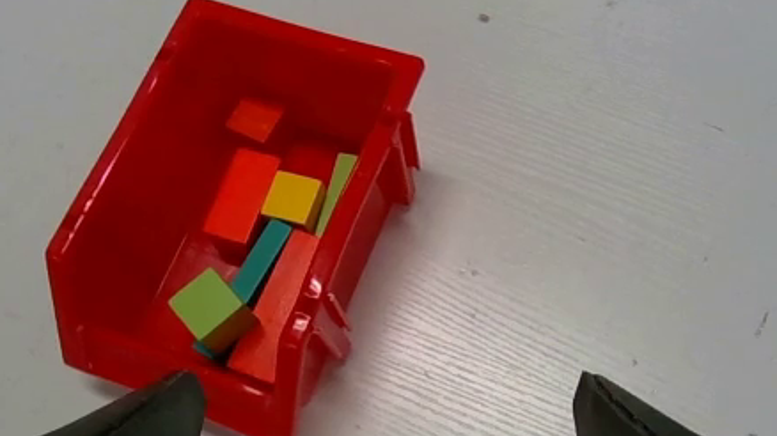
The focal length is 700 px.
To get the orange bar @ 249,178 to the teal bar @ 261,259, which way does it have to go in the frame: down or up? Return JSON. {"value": "down"}
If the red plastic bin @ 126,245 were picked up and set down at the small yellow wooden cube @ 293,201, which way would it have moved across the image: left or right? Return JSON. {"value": "right"}
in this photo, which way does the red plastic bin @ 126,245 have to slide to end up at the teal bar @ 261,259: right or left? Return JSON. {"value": "right"}
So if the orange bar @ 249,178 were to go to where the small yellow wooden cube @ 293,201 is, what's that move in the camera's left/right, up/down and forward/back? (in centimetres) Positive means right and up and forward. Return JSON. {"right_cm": 2.4, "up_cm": -1.3, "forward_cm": -0.6}
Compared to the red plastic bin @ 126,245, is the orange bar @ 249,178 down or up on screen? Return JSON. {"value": "up"}
